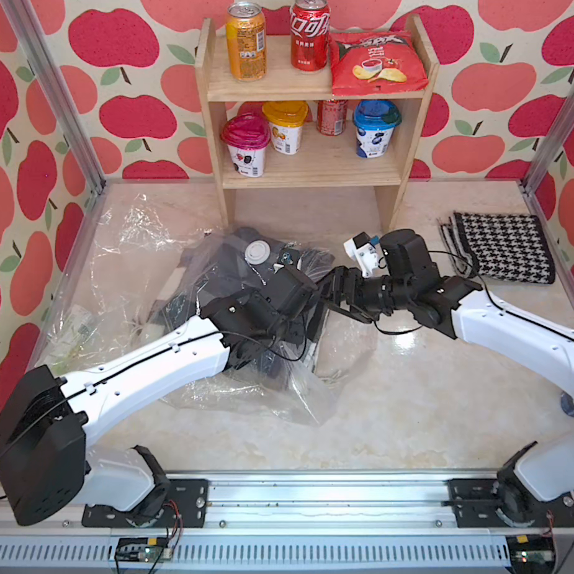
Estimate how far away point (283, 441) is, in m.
0.822
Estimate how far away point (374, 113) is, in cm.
92.3
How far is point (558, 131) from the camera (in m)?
1.112
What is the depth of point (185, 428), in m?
0.835
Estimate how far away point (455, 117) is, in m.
1.133
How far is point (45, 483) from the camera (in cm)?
40.8
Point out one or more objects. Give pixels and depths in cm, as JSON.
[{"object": "black white houndstooth scarf", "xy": [516, 246], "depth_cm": 104.2}, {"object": "red chips bag", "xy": [363, 62], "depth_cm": 76.3}, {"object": "red cola can", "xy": [310, 14], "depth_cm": 73.2}, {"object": "blue lid cup", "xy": [376, 121], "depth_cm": 91.0}, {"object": "small red can", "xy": [331, 116], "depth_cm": 98.2}, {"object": "yellow lid cup", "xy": [285, 119], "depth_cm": 92.0}]
